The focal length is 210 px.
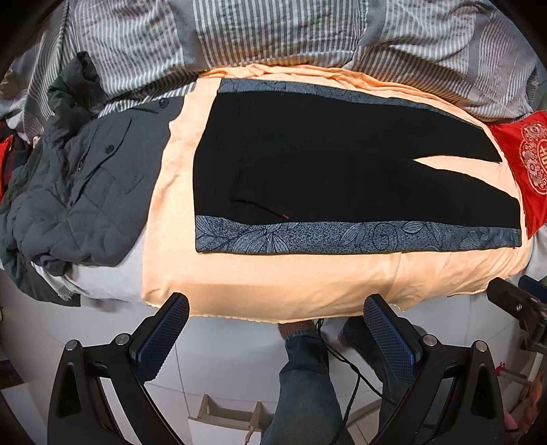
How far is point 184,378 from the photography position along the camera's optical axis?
0.726 metres

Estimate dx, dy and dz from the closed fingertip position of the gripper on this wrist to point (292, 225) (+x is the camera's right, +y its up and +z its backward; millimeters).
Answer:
(30, 44, -170)

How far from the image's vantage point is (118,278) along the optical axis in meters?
0.320

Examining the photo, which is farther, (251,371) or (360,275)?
(251,371)

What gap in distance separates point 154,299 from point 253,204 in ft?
0.804

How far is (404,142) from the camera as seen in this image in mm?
336

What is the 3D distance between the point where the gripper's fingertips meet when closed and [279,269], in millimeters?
174

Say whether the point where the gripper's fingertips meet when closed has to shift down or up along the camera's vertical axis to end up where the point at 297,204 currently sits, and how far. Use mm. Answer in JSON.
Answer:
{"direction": "up", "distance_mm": 75}

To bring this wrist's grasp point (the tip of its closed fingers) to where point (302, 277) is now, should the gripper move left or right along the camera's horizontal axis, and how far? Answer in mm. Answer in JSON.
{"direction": "right", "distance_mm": 45}

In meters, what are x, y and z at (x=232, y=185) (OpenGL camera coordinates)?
(-0.059, 0.071, -0.307)

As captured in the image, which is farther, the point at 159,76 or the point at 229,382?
the point at 229,382

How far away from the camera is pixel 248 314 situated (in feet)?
1.111

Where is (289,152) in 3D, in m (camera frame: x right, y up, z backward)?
(0.028, 0.128, -0.320)

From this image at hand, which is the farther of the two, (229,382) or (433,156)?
(229,382)

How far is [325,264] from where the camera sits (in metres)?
0.306

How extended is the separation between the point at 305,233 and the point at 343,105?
0.286 metres

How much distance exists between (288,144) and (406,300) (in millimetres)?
387

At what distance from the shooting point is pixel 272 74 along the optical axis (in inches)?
15.04

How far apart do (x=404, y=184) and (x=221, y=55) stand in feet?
1.542

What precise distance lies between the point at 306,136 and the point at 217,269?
0.853 feet

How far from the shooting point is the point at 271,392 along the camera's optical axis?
28.35 inches

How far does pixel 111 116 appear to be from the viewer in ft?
1.164

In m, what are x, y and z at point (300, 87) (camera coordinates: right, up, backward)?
(0.060, 0.304, -0.365)

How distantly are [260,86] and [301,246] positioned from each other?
0.334m

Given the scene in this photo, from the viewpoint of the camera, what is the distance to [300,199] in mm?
305
